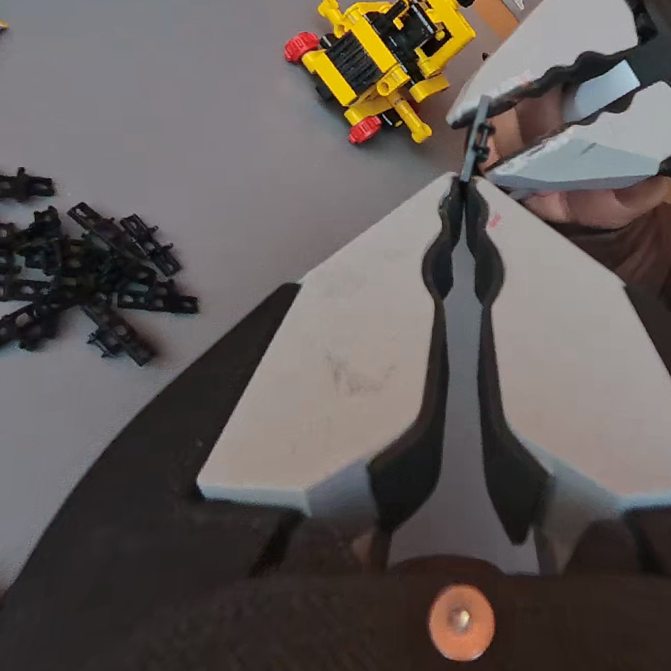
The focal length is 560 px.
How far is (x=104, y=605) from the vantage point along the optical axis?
0.219 feet

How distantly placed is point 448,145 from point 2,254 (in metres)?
0.248

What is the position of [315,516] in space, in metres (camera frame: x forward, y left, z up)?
(0.070, 0.001, -0.019)

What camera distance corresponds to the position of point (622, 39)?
161 millimetres

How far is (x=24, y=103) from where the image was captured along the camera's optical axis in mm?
176

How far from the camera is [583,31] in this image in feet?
0.499

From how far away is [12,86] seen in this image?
176mm

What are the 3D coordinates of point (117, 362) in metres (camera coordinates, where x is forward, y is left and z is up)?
(0.166, 0.053, -0.004)

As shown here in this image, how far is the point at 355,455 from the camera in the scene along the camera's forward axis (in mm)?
73

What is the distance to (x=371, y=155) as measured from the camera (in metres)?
0.273

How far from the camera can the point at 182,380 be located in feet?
0.286

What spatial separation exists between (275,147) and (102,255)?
0.092 meters

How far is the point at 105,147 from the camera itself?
0.186 metres

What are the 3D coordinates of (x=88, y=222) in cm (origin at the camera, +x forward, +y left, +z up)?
(16.9, 6.4, 3.3)
